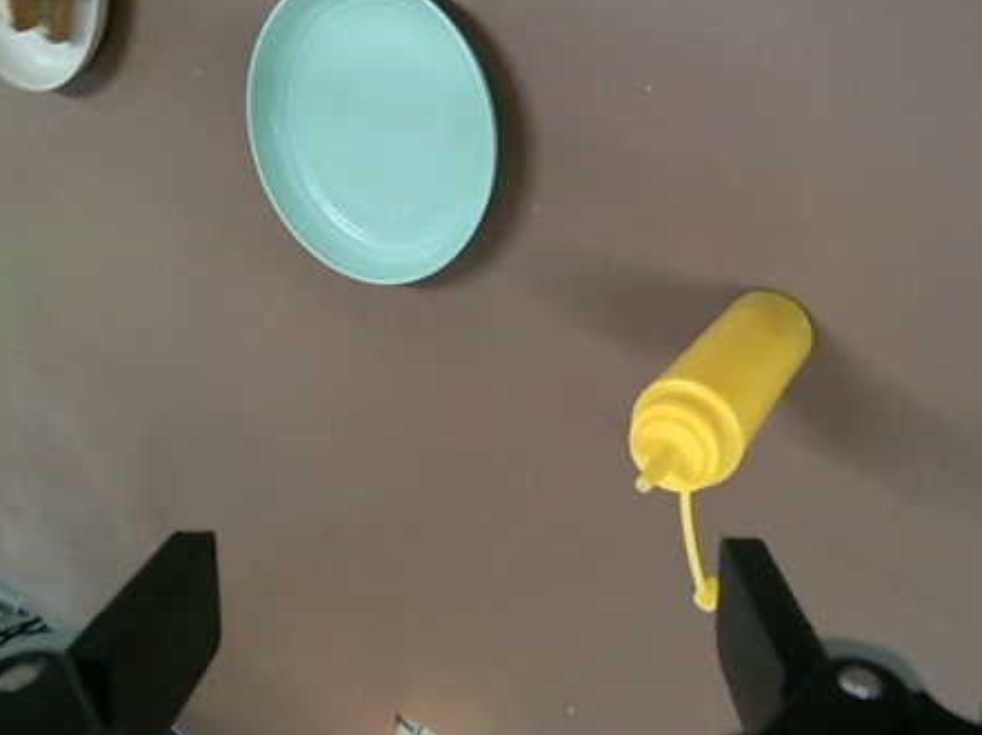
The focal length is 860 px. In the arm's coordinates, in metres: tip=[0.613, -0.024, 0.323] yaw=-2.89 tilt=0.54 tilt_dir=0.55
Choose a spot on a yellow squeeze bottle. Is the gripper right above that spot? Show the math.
Yellow squeeze bottle: at (696, 418)
Going straight down, the gripper lands at: (820, 211)
Error right in the picture ≈ -0.014 m
Error up in the picture ≈ -0.054 m
Picture right, in the arm's axes = (cos(yaw), sin(yaw)) = (cos(-2.89), sin(-2.89)) = (-0.969, -0.249)
Picture up, in the arm's axes = (-sin(yaw), cos(yaw)) = (0.249, -0.969)
Move = error right · picture right + error up · picture up = -0.014 · (-0.969, -0.249) + (-0.054) · (0.249, -0.969) = (0.000, 0.056) m
Target = tip + move = (0.613, -0.024) + (0.000, 0.056) = (0.613, 0.032) m
Length of the move = √(0.000² + 0.056²) = 0.056 m
Lined up (within 0.02 m)? 0.056 ≥ 0.02, so no
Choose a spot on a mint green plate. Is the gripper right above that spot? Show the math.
Mint green plate: at (372, 118)
Going straight down, the gripper lands at: (820, 211)
Error right in the picture ≈ -0.283 m
Error up in the picture ≈ 0.031 m
Picture right, in the arm's axes = (cos(yaw), sin(yaw)) = (cos(-2.89), sin(-2.89)) = (-0.969, -0.249)
Picture up, in the arm's axes = (-sin(yaw), cos(yaw)) = (0.249, -0.969)
Move = error right · picture right + error up · picture up = -0.283 · (-0.969, -0.249) + 0.031 · (0.249, -0.969) = (0.282, 0.040) m
Target = tip + move = (0.613, -0.024) + (0.282, 0.040) = (0.895, 0.016) m
Length of the move = √(0.282² + 0.040²) = 0.285 m
Lined up (within 0.02 m)? 0.285 ≥ 0.02, so no
